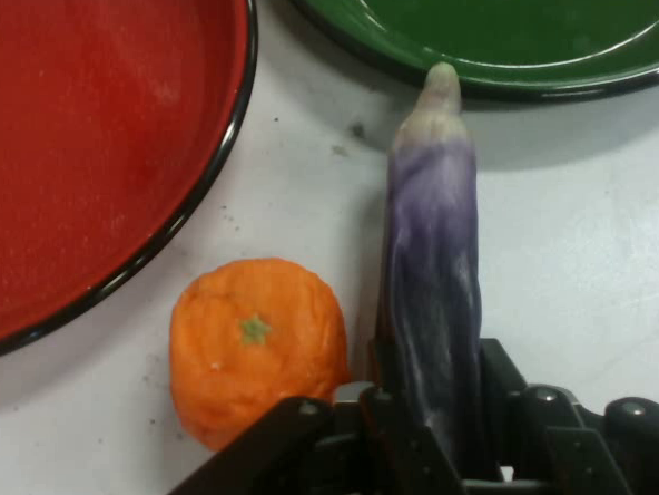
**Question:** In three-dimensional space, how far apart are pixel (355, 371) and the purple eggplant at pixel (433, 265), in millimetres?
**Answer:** 66 mm

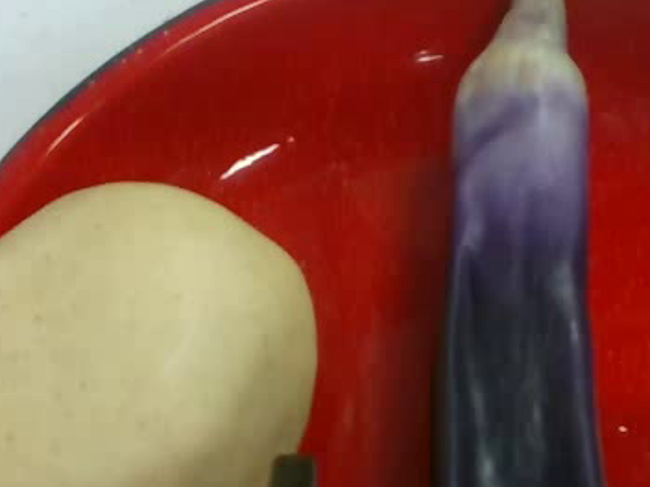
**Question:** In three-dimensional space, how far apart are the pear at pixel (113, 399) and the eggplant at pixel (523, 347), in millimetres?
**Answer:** 79 mm

